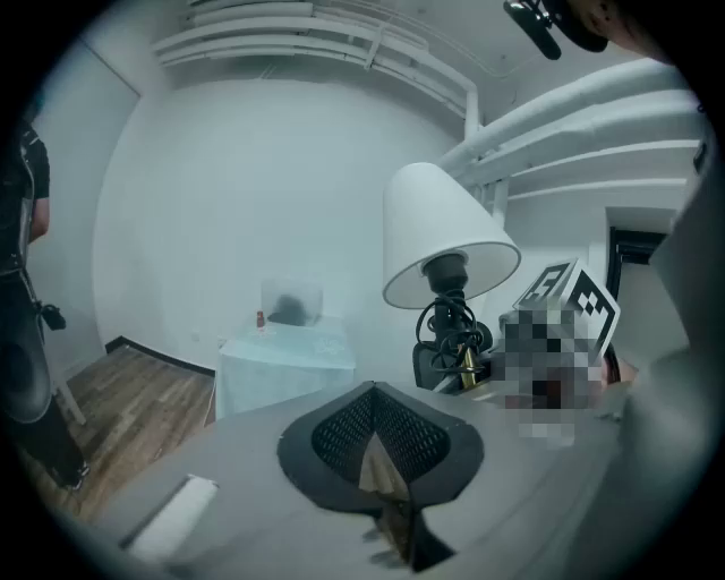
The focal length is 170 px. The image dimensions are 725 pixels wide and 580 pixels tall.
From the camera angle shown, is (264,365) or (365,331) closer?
(264,365)

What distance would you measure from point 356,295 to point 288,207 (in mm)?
759

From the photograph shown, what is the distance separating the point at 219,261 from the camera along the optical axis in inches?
37.53

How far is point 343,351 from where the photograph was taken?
2.695 feet

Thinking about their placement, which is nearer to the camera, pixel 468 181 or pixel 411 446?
pixel 411 446

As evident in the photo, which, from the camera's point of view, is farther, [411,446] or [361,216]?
[361,216]

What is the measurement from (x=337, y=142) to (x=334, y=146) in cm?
4.6

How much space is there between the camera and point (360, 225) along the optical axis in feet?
3.76

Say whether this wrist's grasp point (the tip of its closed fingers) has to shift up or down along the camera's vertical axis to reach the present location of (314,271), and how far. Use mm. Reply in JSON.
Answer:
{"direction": "up", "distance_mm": 182}

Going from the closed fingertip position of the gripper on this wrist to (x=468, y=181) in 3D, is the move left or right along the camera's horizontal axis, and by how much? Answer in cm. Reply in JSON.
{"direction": "right", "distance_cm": 73.3}

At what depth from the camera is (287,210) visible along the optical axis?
40.06 inches

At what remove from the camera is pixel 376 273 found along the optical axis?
4.007ft

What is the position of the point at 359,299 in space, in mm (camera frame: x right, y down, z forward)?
(-36, 66, 1216)

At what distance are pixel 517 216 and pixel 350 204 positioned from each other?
1135 millimetres

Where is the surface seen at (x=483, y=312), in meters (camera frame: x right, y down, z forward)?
(0.797, 0.146, 1.013)

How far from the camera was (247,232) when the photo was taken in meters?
0.98

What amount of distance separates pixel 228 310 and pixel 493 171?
1967 mm

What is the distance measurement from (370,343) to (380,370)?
0.28 m

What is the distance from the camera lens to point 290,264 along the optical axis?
1076mm

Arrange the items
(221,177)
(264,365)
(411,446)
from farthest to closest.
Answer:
(221,177) → (264,365) → (411,446)

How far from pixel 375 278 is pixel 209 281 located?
1.20 metres

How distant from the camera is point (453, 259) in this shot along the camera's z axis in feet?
0.52

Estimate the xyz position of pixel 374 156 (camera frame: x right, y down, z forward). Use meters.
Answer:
(0.072, -0.999, 1.086)

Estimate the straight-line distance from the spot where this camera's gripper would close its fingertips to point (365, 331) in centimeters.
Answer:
117.7

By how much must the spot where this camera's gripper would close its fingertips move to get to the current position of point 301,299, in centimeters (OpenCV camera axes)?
(-41.8, 0.7, 96.7)

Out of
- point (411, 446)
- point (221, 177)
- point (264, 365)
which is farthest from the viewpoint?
point (221, 177)

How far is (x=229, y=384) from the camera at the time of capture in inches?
22.60
